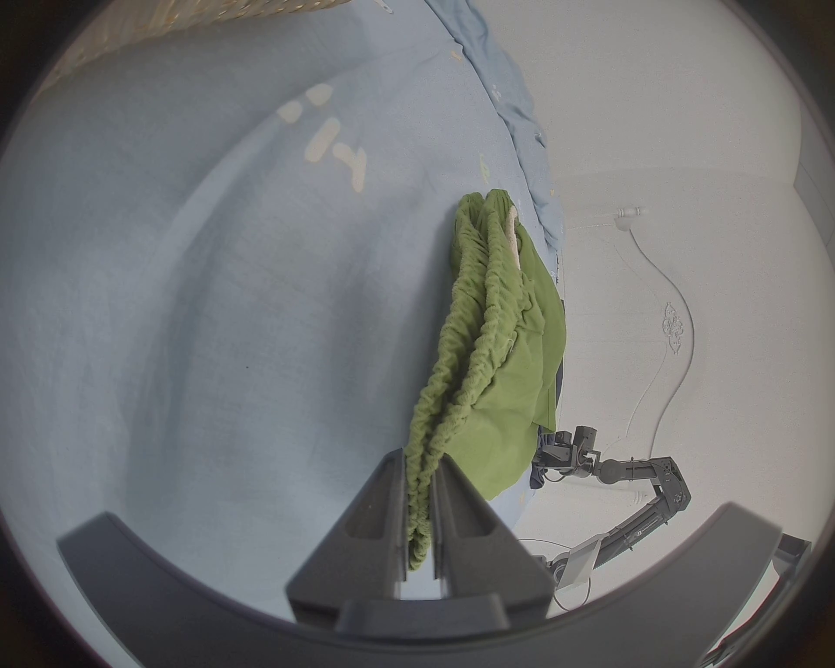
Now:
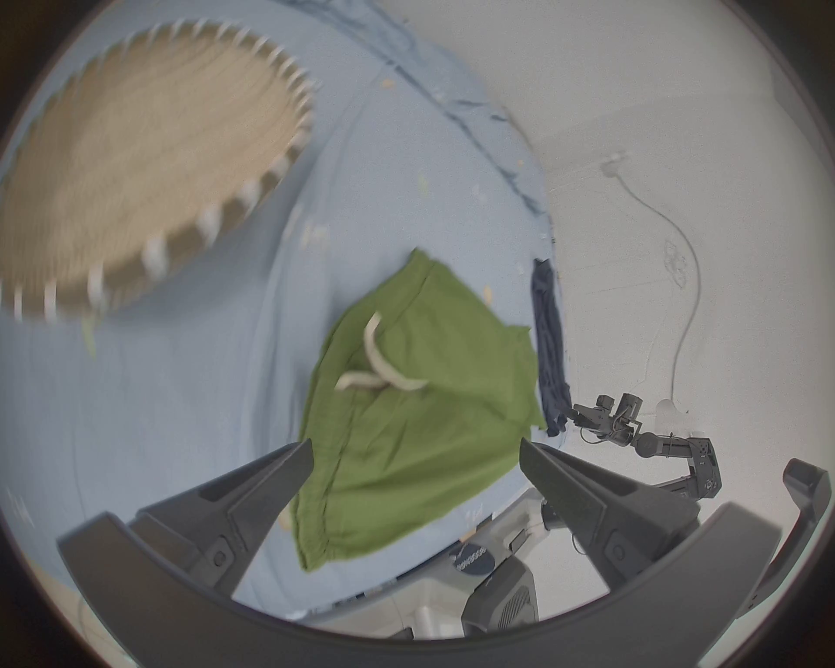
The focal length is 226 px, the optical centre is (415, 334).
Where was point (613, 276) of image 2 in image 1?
[611, 328]
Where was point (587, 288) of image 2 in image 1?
[583, 335]
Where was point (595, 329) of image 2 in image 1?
[584, 378]
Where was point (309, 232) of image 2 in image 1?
[325, 142]
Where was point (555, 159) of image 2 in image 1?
[569, 201]
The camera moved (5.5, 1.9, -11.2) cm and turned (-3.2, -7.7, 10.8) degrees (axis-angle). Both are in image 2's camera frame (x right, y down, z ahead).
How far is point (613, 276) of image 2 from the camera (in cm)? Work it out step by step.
In image 1: (611, 328)
Lens distortion: too large to triangulate
Depth by eye ≈ 78.7 cm
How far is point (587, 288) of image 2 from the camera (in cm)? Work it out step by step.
In image 1: (583, 335)
Lens distortion: too large to triangulate
Depth by eye ≈ 87.4 cm
